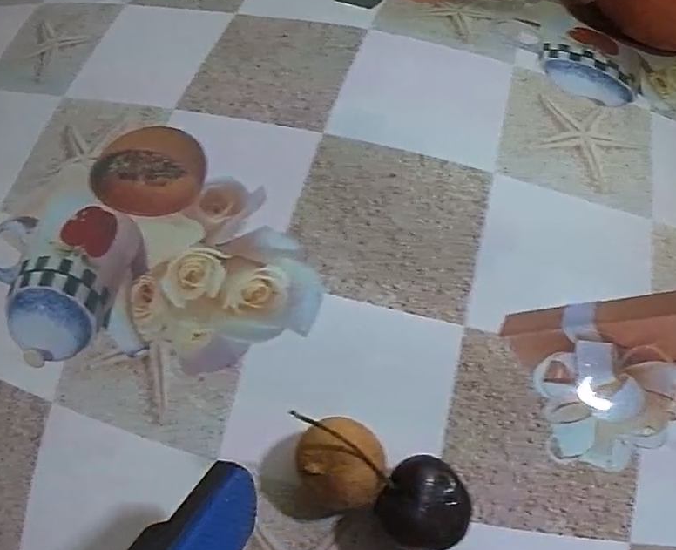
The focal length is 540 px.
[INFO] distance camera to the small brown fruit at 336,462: 13 centimetres
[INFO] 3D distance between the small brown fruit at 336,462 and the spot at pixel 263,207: 10 centimetres
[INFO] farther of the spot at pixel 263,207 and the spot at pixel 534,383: the spot at pixel 263,207
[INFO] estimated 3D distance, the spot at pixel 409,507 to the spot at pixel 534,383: 6 centimetres
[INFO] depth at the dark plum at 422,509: 13 centimetres
